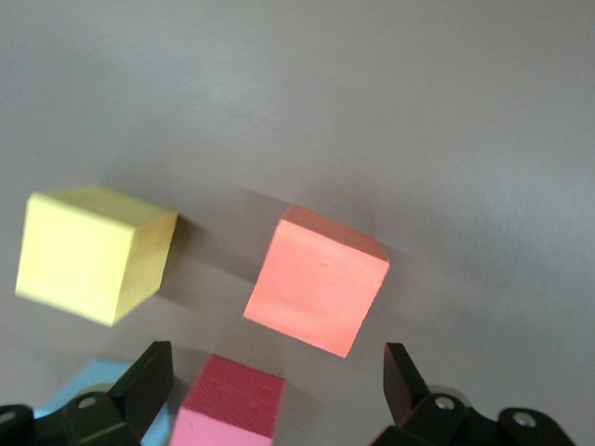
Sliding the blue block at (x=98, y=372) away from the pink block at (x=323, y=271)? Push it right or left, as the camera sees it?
left
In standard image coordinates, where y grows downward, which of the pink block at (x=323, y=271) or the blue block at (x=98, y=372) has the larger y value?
the blue block
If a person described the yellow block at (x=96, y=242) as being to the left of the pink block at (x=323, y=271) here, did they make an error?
no
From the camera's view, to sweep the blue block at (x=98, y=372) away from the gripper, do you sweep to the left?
yes
